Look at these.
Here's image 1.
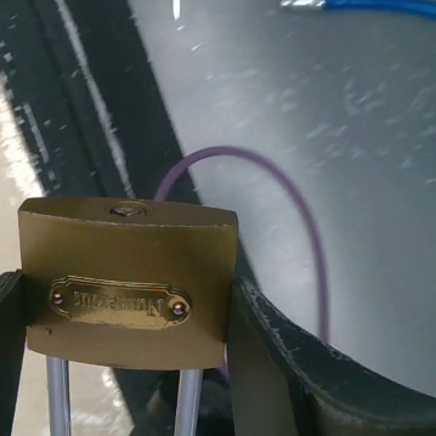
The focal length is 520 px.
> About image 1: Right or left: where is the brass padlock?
left
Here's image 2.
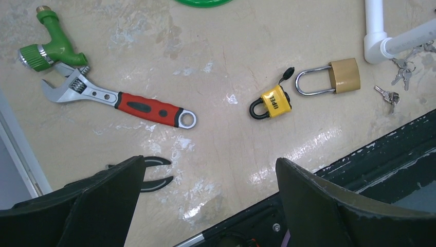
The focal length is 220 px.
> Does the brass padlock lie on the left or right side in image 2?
right
